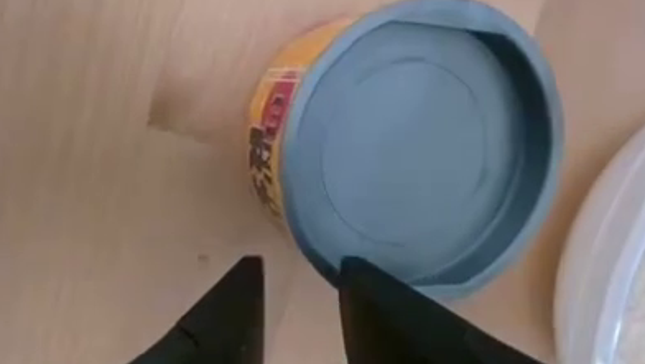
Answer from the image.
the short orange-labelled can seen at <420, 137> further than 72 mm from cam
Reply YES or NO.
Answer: YES.
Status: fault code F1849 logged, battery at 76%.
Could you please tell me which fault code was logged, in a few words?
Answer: Fault code F1849
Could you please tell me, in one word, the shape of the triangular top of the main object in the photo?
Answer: Round
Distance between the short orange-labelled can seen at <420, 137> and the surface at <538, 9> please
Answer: Around 71 mm.
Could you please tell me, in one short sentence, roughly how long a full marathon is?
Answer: A marathon is about 42.2 kilometres long.
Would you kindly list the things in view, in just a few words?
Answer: Lidded tub, pale container edge, gripper fingers, tabletop
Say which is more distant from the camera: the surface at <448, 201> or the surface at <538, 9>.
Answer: The surface at <538, 9>.
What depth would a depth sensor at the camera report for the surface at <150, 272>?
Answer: Around 127 mm.
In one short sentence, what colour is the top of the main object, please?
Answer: The top is blue-grey.
